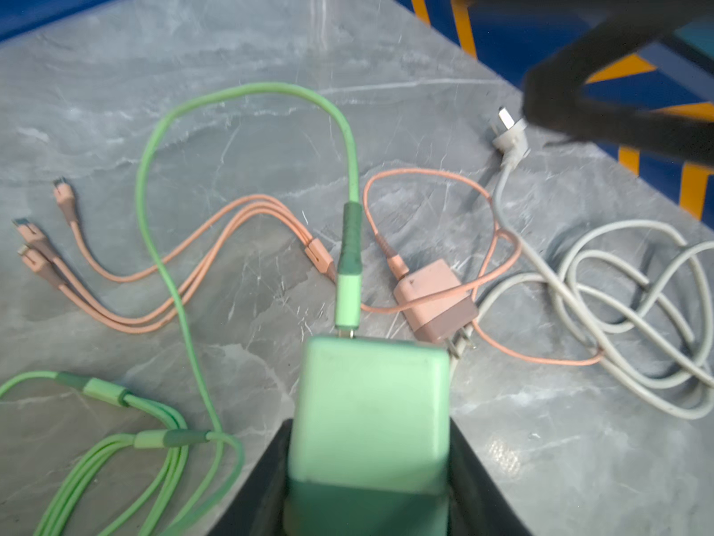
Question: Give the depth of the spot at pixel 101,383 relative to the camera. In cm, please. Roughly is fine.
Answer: About 18 centimetres.

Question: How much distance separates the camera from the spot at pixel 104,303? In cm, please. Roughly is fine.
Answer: About 20 centimetres.

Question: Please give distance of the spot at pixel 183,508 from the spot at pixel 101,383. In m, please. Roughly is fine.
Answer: About 0.08 metres.

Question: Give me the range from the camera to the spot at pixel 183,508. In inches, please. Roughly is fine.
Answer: About 7 inches.

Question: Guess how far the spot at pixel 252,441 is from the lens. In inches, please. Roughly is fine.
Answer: About 7 inches.

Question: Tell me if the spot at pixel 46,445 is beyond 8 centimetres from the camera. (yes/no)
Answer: Yes.

